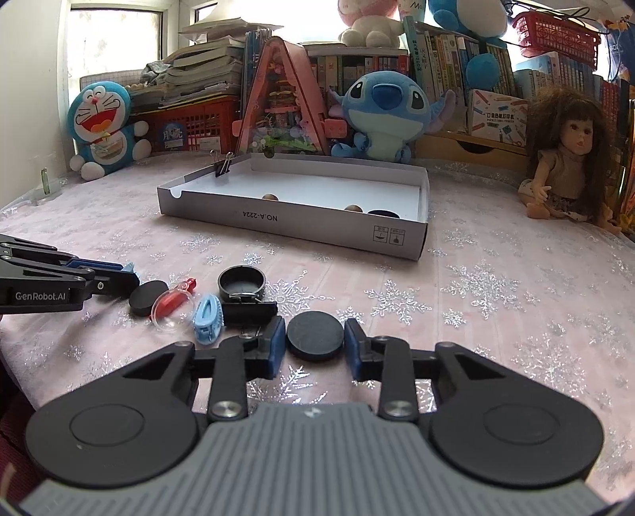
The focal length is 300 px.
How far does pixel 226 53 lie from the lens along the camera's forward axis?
1.649ft

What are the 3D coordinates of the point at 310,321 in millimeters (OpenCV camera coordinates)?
(-2, 41, 176)

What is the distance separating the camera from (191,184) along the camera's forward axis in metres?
0.370

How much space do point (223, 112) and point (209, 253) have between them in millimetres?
460

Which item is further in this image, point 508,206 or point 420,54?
point 420,54

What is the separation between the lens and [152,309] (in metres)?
0.176

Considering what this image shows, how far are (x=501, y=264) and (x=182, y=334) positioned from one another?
10.80 inches

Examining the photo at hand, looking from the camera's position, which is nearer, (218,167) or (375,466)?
(375,466)

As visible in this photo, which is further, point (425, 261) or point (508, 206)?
point (508, 206)

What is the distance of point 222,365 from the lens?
76 millimetres

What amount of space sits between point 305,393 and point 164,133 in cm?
74.3

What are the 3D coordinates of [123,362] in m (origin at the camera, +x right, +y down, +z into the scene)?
(-0.115, 0.066, 0.142)

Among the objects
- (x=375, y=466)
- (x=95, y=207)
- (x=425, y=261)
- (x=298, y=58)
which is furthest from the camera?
(x=298, y=58)

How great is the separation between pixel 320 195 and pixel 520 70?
50.6 centimetres

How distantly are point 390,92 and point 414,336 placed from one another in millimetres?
372

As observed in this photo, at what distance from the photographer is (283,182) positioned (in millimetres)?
437

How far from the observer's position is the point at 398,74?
40.4 centimetres

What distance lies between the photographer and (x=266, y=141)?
50.4 centimetres

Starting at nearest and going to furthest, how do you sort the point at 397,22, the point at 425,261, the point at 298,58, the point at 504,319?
the point at 504,319
the point at 425,261
the point at 298,58
the point at 397,22

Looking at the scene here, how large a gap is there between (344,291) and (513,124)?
0.504m

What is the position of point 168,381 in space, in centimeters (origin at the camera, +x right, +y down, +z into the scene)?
(-3.7, 3.2, 6.3)

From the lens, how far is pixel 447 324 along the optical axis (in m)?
0.179

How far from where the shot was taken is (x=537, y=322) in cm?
17.1
